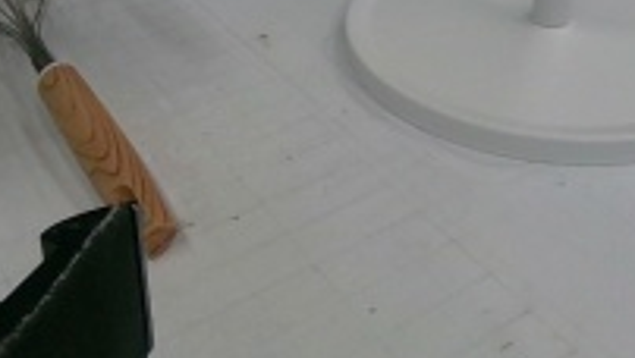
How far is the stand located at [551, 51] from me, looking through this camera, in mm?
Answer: 323 millimetres.
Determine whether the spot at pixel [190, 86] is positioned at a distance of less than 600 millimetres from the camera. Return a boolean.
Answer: True
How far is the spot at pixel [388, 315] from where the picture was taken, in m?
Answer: 0.222 metres.
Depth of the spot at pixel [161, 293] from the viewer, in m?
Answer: 0.237 metres.
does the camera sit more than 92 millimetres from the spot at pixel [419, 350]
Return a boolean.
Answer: True
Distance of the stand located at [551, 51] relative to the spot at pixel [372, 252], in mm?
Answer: 148 millimetres.
